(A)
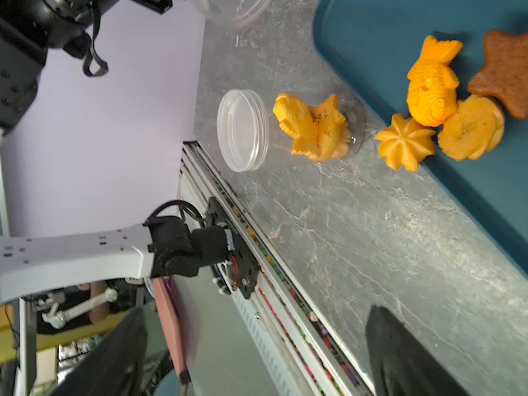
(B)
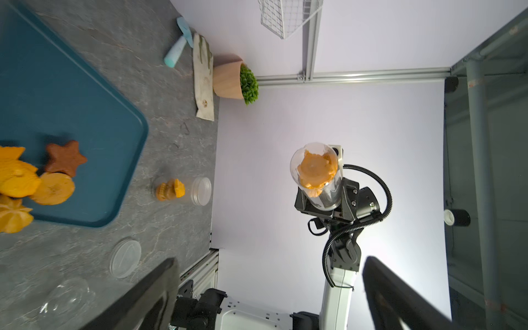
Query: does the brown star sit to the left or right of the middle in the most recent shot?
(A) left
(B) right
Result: (A)
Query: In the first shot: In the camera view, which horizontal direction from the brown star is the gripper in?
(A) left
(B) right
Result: (A)
